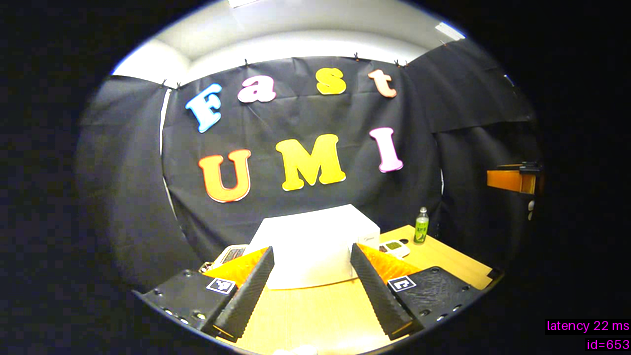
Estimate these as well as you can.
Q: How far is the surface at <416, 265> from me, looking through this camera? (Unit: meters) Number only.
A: 0.432
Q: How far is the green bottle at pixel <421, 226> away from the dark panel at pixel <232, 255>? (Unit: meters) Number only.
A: 0.772
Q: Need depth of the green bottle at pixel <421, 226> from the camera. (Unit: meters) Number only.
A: 0.535
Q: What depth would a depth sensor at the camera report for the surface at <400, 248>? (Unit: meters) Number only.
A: 0.569
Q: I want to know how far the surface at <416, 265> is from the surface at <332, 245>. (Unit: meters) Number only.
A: 0.394
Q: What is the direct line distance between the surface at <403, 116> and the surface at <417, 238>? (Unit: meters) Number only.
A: 0.791
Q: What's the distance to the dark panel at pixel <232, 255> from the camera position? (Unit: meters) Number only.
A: 0.466
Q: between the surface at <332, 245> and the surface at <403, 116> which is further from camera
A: surface at <403, 116>
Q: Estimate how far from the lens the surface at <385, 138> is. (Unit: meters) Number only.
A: 0.832
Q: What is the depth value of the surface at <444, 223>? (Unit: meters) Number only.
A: 0.715
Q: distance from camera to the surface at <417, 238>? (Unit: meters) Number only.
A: 0.551
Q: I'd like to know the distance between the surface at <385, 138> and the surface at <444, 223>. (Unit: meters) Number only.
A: 0.731
